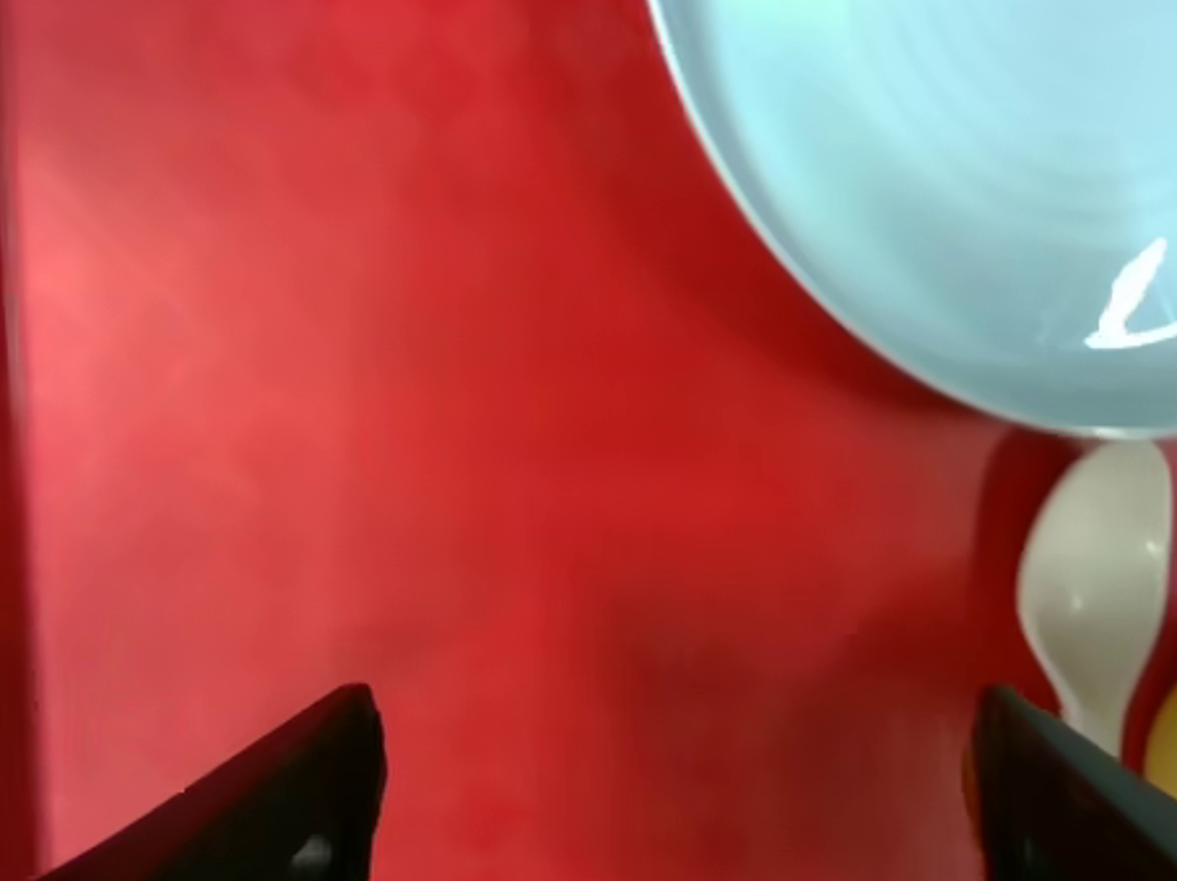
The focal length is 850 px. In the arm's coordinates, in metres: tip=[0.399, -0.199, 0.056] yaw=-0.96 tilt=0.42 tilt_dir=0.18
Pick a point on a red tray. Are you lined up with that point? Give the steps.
Red tray: at (372, 430)
Where the gripper would land: (616, 587)
Error right in the image ≈ -0.043 m
Error up in the image ≈ 0.030 m
Image right, in the arm's axes = (cos(yaw), sin(yaw)) = (cos(-0.96), sin(-0.96)) = (0.574, -0.819)
Image up, in the arm's axes = (-sin(yaw), cos(yaw)) = (0.819, 0.574)
Move = error right · image right + error up · image up = -0.043 · (0.574, -0.819) + 0.030 · (0.819, 0.574) = (0.000, 0.052) m
Target = tip + move = (0.399, -0.199) + (0.000, 0.052) = (0.399, -0.147) m
Length of the move = √(0.000² + 0.052²) = 0.052 m
Lined up (within 0.02 m)? 0.052 ≥ 0.02, so no
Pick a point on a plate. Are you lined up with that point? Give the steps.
Plate: at (1074, 172)
Where the gripper would land: (616, 587)
Error right in the image ≈ 0.088 m
Error up in the image ≈ 0.080 m
Image right, in the arm's axes = (cos(yaw), sin(yaw)) = (cos(-0.96), sin(-0.96)) = (0.574, -0.819)
Image up, in the arm's axes = (-sin(yaw), cos(yaw)) = (0.819, 0.574)
Move = error right · image right + error up · image up = 0.088 · (0.574, -0.819) + 0.080 · (0.819, 0.574) = (0.116, -0.026) m
Target = tip + move = (0.399, -0.199) + (0.116, -0.026) = (0.515, -0.225) m
Length of the move = √(0.116² + (-0.026)²) = 0.119 m
Lined up (within 0.02 m)? 0.119 ≥ 0.02, so no
